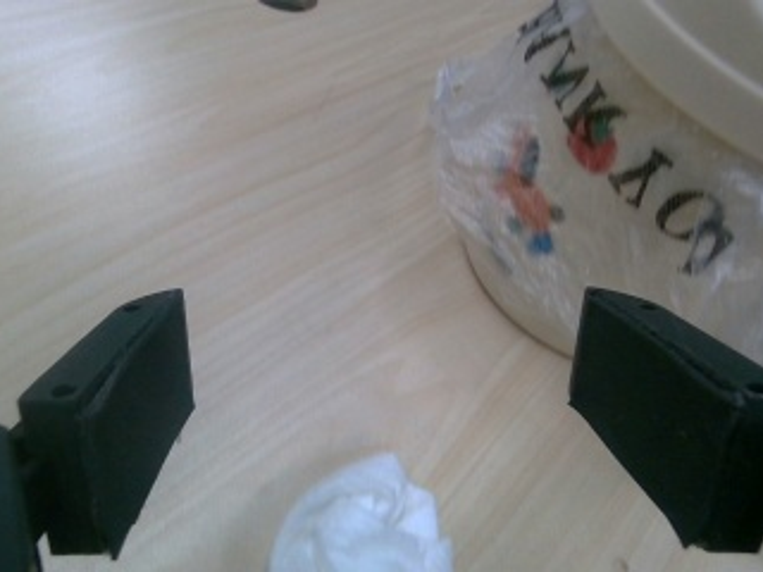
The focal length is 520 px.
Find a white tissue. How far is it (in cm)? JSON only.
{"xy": [361, 520], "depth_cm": 15.3}
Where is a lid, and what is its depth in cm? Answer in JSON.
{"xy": [733, 58], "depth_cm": 13.4}
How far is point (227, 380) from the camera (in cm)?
19.9
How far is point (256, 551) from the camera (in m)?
0.168
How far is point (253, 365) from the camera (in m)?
0.204
